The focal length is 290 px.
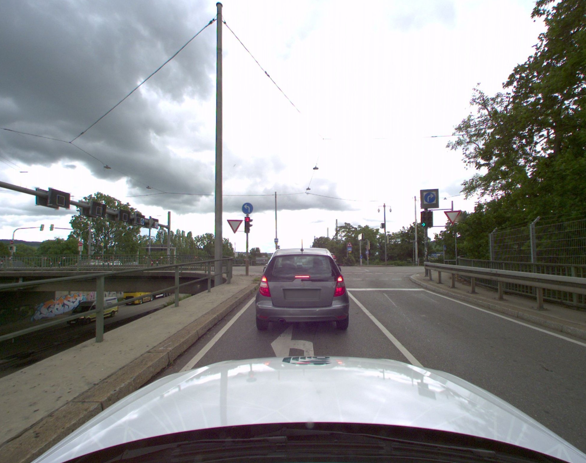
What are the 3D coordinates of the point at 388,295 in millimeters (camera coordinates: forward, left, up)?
(9196, -3134, -2073)

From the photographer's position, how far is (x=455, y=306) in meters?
7.33

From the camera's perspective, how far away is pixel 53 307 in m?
40.0

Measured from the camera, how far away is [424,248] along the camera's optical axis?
1920 inches

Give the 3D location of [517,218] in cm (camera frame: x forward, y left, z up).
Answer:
(1268, -1010, 56)

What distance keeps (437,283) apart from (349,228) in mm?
62489

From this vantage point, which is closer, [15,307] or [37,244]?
[15,307]

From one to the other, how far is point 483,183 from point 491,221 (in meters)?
6.43

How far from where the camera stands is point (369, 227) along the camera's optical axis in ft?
200

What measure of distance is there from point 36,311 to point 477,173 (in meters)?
50.5

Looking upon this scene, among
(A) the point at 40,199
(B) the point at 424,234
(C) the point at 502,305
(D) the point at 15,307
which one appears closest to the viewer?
(C) the point at 502,305

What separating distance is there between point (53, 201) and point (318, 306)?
2578 cm

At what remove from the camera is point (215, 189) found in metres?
12.0

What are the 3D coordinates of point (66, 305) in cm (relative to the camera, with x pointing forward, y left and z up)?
(4272, 3290, -1069)

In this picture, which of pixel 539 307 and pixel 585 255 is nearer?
pixel 539 307

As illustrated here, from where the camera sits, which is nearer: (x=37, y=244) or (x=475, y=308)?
(x=475, y=308)

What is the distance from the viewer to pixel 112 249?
7403 cm

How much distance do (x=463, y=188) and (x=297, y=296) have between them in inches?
743

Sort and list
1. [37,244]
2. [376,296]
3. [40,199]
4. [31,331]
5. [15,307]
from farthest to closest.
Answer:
[37,244], [15,307], [31,331], [40,199], [376,296]

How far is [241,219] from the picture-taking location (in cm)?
1580

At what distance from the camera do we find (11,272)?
19.8m

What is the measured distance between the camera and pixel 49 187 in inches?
879

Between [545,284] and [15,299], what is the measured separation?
48187 millimetres
